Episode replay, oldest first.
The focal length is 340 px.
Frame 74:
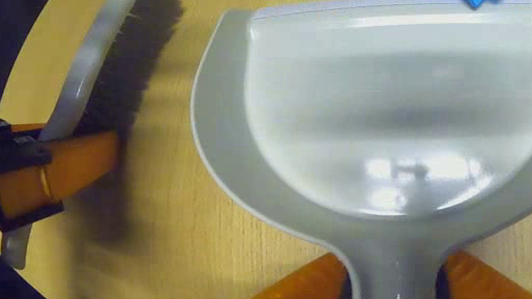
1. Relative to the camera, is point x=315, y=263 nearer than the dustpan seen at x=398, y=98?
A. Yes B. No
A
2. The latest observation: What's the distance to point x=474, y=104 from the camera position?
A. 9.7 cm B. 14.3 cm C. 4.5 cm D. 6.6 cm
B
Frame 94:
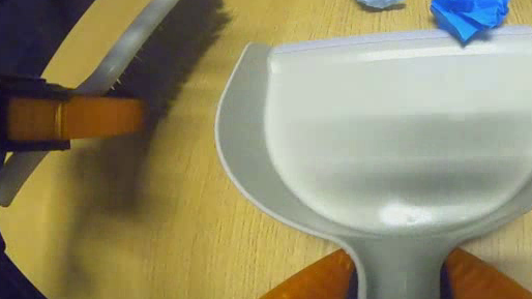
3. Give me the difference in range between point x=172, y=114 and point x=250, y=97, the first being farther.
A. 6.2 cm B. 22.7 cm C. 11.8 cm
A
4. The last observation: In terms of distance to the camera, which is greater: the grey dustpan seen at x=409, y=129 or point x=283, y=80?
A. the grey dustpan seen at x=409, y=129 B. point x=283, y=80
B
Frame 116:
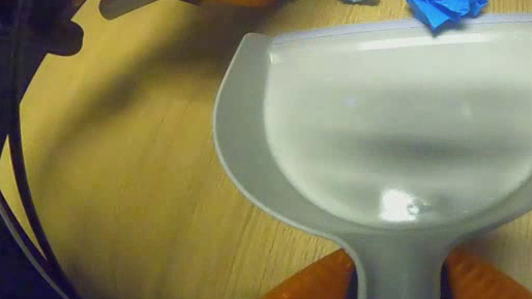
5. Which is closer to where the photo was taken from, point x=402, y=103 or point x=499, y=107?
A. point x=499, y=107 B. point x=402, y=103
A
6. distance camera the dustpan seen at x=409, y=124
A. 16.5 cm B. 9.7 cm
A
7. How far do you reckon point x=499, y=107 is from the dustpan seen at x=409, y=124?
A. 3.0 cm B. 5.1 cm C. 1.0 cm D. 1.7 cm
B
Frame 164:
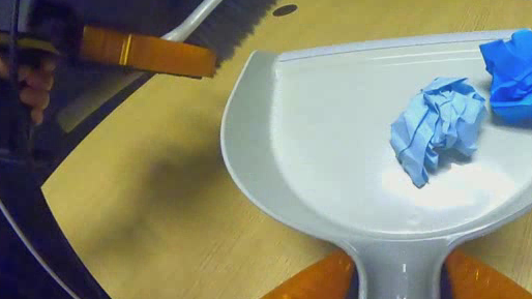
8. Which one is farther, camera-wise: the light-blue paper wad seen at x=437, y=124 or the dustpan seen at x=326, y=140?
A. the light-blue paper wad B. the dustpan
B
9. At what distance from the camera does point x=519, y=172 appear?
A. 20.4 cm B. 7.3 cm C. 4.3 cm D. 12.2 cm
D
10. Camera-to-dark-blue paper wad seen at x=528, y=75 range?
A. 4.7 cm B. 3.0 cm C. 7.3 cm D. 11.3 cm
D
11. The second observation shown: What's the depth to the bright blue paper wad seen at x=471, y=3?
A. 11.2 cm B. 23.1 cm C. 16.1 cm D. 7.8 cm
C
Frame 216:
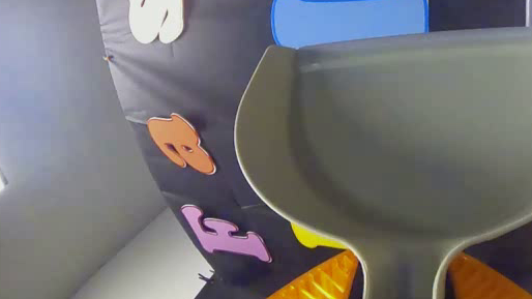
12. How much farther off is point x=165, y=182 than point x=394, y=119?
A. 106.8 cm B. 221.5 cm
A
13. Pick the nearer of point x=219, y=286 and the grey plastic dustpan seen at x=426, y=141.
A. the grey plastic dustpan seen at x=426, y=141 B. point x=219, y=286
A
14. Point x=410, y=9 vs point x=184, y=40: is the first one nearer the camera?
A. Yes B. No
A
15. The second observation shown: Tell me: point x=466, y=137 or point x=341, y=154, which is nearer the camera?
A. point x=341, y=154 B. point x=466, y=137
B
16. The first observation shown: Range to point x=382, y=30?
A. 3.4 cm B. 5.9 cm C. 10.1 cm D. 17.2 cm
D
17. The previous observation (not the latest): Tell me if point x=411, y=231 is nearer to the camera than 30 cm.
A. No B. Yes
B
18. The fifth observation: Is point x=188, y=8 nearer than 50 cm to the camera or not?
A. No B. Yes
A
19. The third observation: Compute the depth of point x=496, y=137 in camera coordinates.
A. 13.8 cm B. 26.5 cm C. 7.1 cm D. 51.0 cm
A
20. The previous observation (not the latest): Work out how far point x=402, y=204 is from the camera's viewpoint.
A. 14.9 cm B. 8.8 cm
A
